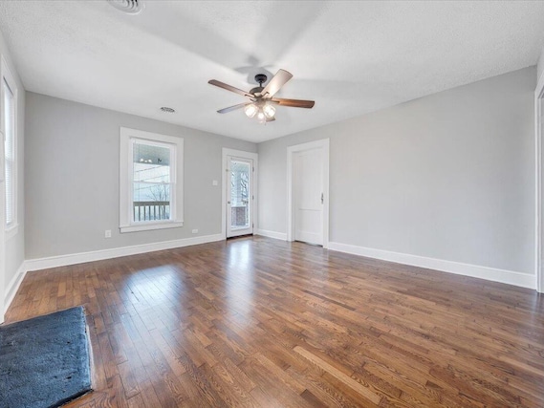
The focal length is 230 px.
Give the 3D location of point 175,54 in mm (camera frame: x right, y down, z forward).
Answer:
(-991, -1524, 2382)

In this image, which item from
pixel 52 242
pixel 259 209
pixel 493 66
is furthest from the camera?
pixel 259 209

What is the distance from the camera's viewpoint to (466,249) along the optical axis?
316 cm

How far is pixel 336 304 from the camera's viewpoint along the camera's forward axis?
2.34 m

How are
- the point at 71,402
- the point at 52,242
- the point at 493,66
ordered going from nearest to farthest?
the point at 71,402 → the point at 493,66 → the point at 52,242

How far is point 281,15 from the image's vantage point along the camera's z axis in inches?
74.0

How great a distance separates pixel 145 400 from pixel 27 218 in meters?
3.54

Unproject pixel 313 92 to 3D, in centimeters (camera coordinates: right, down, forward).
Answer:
(56, -155, 326)

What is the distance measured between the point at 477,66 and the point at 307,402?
364 centimetres

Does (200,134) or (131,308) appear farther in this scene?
(200,134)

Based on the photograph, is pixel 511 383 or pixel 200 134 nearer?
pixel 511 383

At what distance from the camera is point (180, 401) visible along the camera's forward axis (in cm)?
122

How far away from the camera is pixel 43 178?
334cm

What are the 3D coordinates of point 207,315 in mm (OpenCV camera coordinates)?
(-577, 1004, 2092)

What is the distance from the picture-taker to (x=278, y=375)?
4.63ft

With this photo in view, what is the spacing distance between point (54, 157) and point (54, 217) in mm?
893

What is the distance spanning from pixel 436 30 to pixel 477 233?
248 cm

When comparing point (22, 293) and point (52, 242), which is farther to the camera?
point (52, 242)

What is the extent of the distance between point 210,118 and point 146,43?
85.2 inches

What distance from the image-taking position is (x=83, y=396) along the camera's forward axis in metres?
1.24

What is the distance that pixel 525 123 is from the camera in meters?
2.75

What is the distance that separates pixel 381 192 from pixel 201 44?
10.9 ft

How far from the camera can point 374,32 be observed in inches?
82.5
